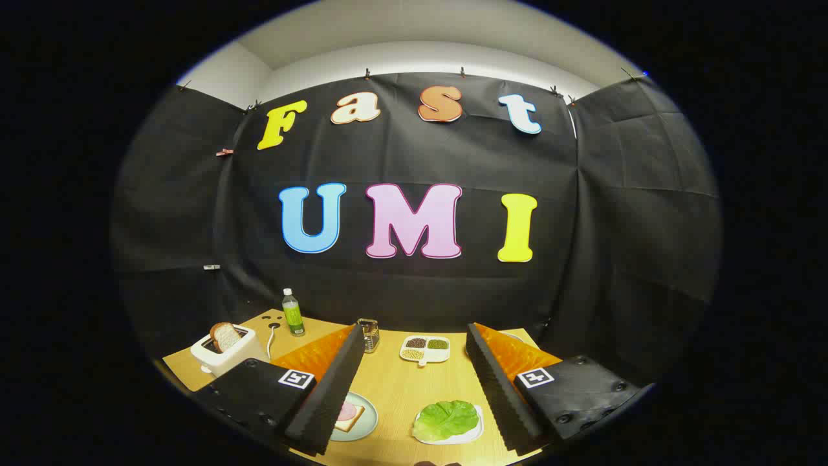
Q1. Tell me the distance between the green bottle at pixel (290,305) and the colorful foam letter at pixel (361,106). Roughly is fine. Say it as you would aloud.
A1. Forty inches.

